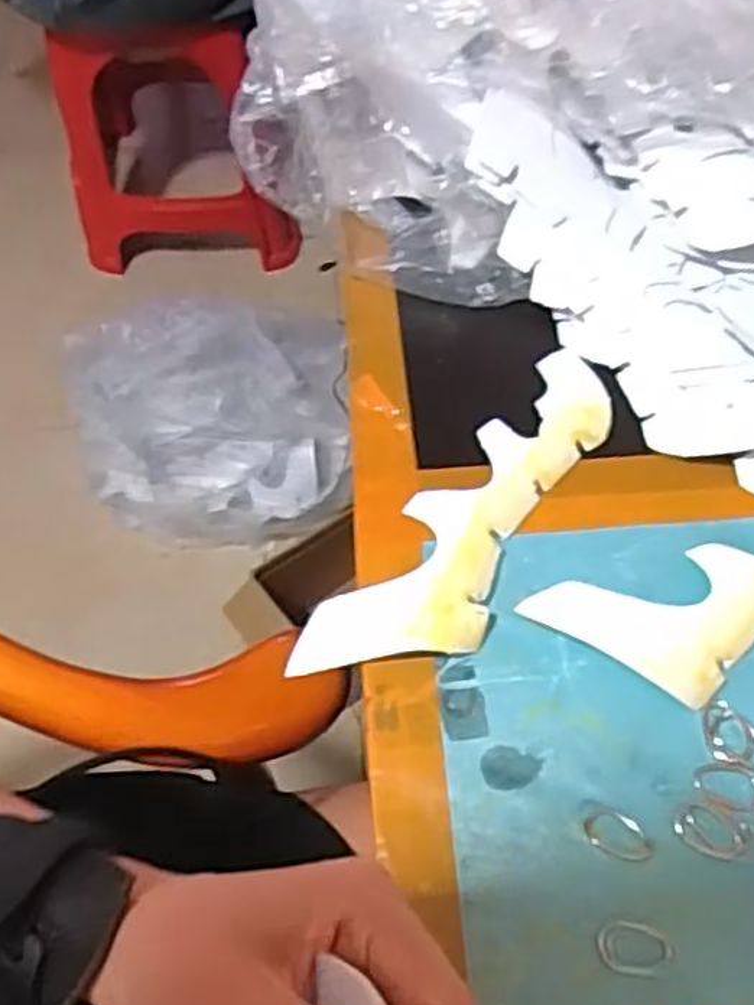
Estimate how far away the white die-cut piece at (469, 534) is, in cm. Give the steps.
Edges: (571, 351), (295, 677)
Real size ≈ 21.7 cm
Size in pixels = √((571 - 295)² + (677 - 351)²) = 427 px
Focal length ≈ 930 px
Distance = focal length · real size / size in pixels = 930 · 21.7 / 427 = 47.3 cm
